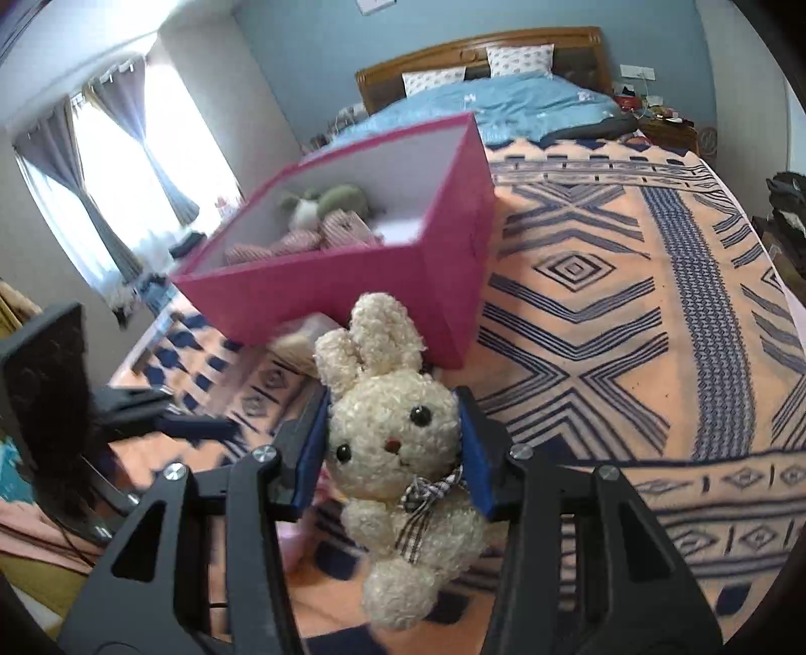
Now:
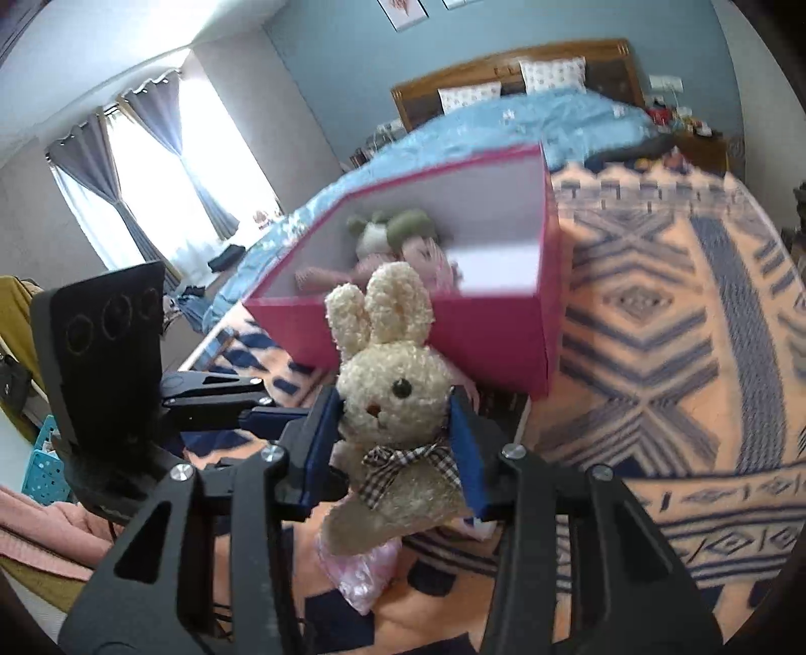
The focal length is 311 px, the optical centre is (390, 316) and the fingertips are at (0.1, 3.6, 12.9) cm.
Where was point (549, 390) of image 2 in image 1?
[464, 362]
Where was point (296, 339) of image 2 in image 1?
[225, 316]
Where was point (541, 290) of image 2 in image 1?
[425, 241]
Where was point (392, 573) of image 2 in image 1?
[299, 556]
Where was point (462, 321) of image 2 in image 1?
[348, 281]
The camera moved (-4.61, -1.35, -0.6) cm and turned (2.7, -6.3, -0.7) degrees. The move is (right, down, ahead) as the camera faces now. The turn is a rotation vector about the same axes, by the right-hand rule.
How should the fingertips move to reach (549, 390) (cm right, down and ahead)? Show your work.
In image 1: (464, 362)
Lens distortion: too large to triangulate
Estimated depth ≈ 20.5 cm
Right of the camera ≈ 11.9 cm
Down from the camera ≈ 5.6 cm
From the fingertips = (right, down, depth) - fingertips = (11.9, 5.6, 20.5) - (0.1, 3.6, 12.9) = (11.8, 2.0, 7.6) cm
Between the fingers? no
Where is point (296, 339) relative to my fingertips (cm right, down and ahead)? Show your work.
In image 1: (225, 316)
Lens distortion: too large to triangulate
Estimated depth ≈ 30.6 cm
Right of the camera ≈ -9.6 cm
Down from the camera ≈ 2.4 cm
From the fingertips = (right, down, depth) - fingertips = (-9.6, 2.4, 30.6) - (0.1, 3.6, 12.9) = (-9.7, -1.2, 17.7) cm
Between the fingers? no
